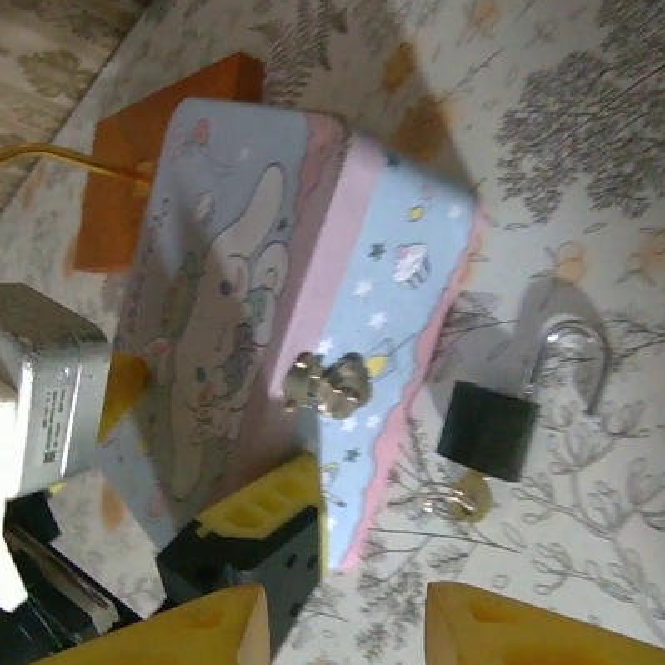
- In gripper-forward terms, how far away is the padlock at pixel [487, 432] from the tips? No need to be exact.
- Approximately 0.12 meters.
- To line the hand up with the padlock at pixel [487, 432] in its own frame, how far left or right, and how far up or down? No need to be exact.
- 0.05 meters right / 0.04 meters down.
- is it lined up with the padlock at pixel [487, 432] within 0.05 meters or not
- No.
